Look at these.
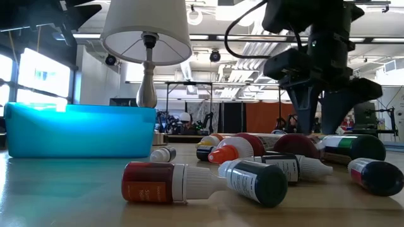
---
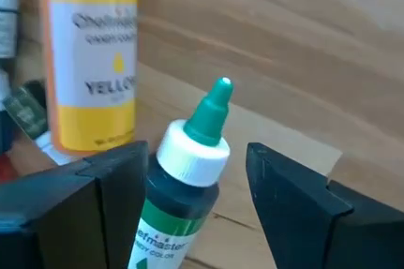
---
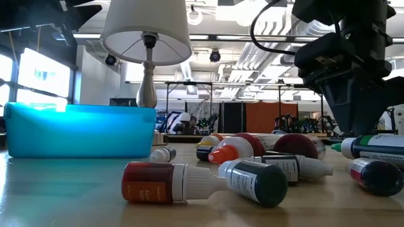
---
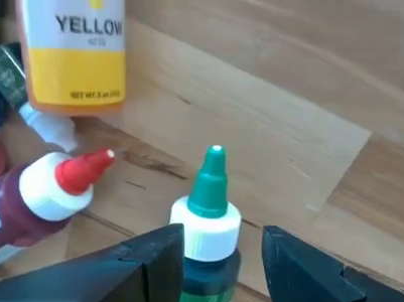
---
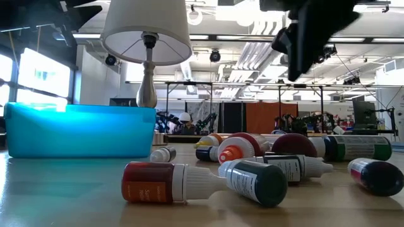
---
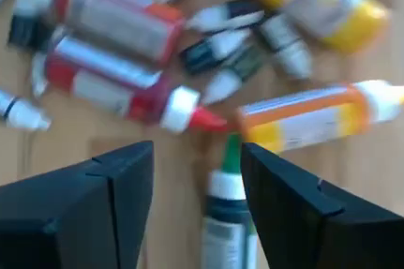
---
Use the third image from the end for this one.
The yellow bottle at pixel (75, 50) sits 7.8 centimetres from the gripper's fingertips.
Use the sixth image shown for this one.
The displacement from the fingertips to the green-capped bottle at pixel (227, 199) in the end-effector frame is 2.2 centimetres to the right, 6.7 centimetres down and 5.9 centimetres forward.
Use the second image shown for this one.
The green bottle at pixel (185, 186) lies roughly 1.7 centimetres from the fingertips.
